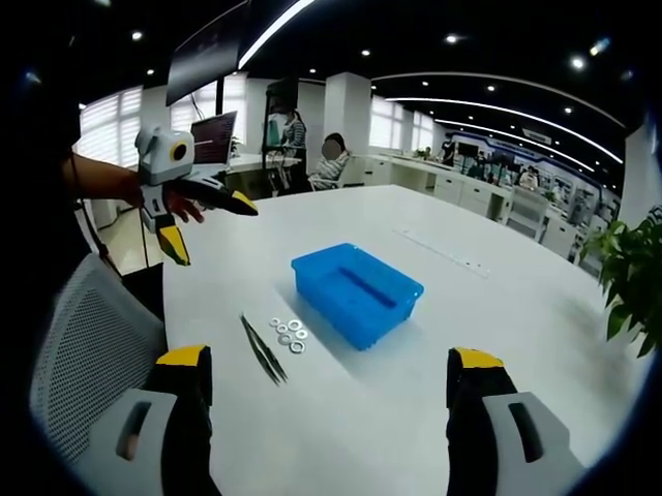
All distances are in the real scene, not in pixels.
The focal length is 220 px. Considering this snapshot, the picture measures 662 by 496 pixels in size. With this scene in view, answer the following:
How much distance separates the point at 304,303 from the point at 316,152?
459.2 centimetres

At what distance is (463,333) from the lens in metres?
0.274

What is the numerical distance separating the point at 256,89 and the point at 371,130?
289.3 cm

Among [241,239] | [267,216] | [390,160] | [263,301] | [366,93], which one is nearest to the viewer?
[263,301]

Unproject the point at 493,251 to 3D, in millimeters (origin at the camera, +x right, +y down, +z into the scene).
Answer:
(493, -4, 536)

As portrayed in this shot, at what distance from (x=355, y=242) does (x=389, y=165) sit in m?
2.886

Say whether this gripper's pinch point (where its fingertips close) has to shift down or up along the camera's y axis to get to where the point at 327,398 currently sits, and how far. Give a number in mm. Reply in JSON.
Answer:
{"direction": "down", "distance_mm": 92}

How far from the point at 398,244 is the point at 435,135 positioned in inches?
256.83

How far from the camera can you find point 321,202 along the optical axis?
31.41 inches

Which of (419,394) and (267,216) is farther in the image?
(267,216)

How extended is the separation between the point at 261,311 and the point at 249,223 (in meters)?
0.355

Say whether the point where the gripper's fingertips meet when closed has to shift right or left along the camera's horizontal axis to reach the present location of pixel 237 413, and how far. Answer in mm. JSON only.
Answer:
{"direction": "left", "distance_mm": 101}

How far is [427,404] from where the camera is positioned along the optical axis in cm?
18.2

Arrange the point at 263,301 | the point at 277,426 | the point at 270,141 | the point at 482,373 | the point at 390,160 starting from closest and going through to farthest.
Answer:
the point at 482,373, the point at 277,426, the point at 263,301, the point at 270,141, the point at 390,160

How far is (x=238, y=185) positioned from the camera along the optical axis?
105.84 inches

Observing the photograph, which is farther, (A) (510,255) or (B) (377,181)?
(B) (377,181)

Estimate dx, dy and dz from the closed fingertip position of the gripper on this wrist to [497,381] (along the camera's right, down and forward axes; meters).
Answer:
(0.065, -0.007, -0.065)

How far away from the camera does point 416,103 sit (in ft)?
15.035

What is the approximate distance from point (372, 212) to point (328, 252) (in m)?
0.414

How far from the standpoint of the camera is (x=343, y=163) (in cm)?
206.8

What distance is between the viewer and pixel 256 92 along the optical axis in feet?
10.799

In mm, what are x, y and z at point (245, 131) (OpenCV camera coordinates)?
(-1688, -2361, 3549)

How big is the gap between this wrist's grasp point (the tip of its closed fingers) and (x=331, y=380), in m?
0.120

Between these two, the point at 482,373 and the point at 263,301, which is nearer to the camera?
the point at 482,373

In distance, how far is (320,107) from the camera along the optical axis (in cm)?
396.9

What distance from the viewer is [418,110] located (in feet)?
16.133

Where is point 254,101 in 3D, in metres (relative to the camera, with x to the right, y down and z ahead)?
(-1.528, -2.986, 3.367)
